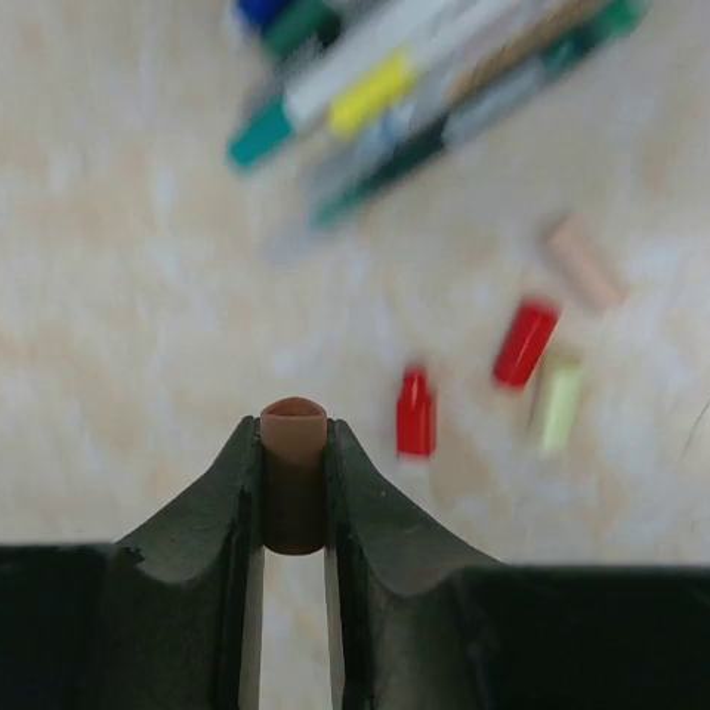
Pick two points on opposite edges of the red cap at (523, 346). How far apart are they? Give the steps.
Real size ~ 3.1 cm
Opposite edges: (506, 385), (544, 300)
Apparent size = sqrt((544 - 506)**2 + (385 - 300)**2) = 93 px
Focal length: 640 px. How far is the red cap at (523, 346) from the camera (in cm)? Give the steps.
Depth = focal length * real size / apparent size = 640 * 3.1 / 93 = 21.3 cm
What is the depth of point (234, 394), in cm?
28.5
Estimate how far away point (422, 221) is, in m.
0.220
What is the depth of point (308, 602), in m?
0.307
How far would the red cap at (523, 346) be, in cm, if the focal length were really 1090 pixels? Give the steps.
Depth = focal length * real size / apparent size = 1090 * 3.1 / 93 = 36.3 cm
